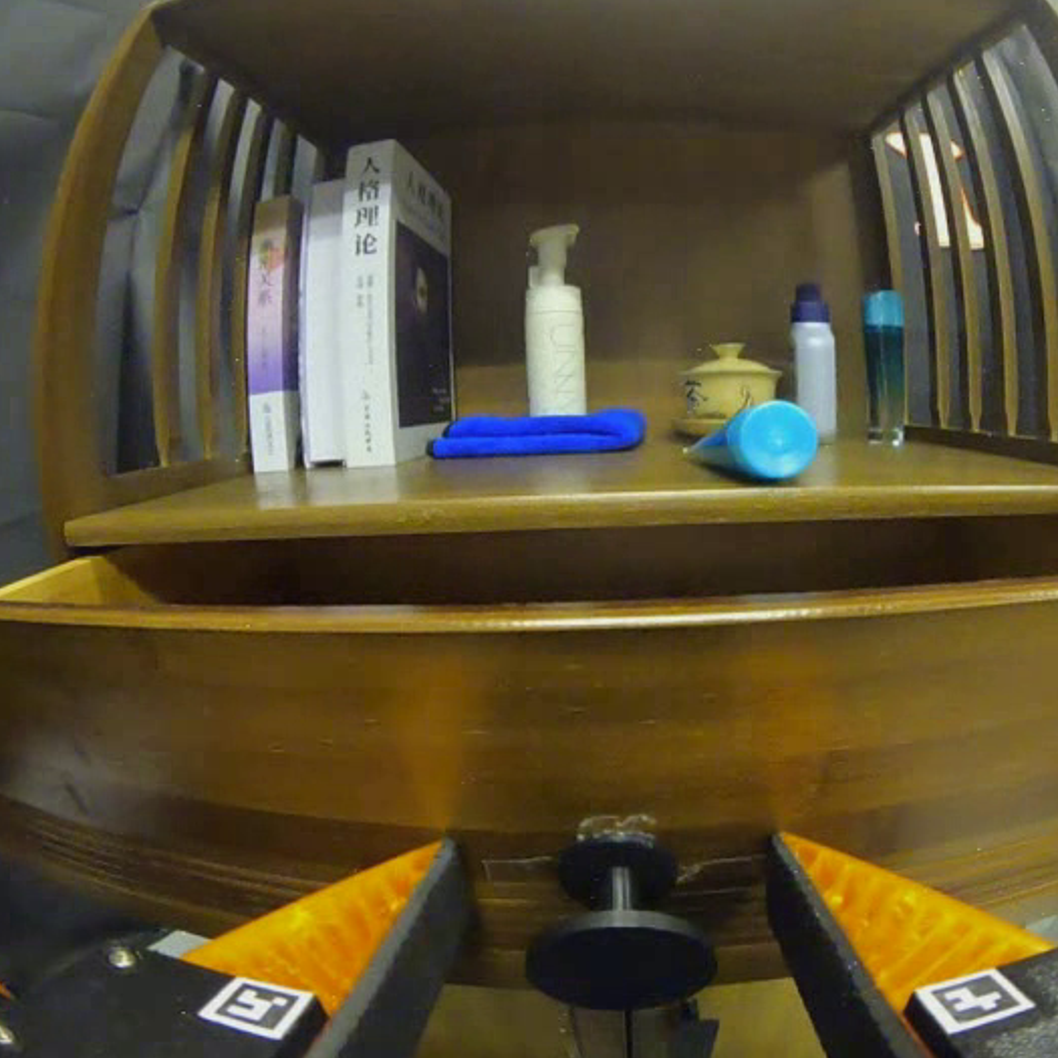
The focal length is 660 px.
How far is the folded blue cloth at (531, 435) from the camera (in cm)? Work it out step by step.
Actual size ≈ 13.9 cm
Edges: (435, 441), (646, 428)
Apparent size = √((646 - 435)² + (441 - 428)²) = 211 px
Distance = focal length × actual size / apparent size = 660 × 13.9 / 211 = 43.5 cm
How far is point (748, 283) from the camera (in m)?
0.529
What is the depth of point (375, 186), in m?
0.345
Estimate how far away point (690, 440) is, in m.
0.466
